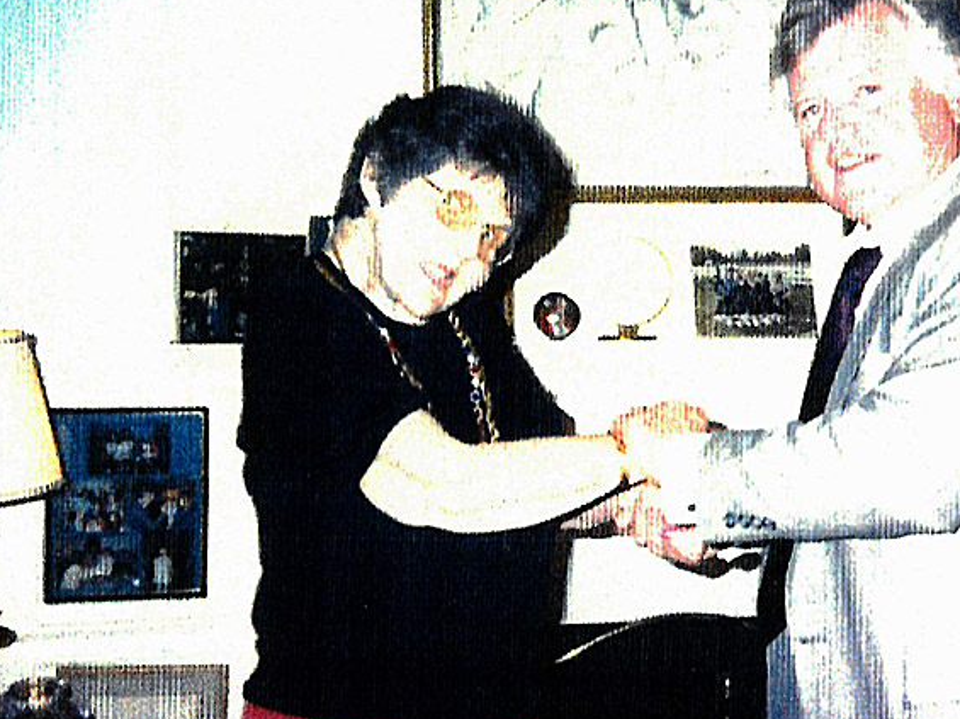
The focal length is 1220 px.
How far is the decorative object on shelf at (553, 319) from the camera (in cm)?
138.6
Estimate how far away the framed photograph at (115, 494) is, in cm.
133.3
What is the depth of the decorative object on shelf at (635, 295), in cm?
139.2
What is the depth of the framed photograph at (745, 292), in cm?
140.6
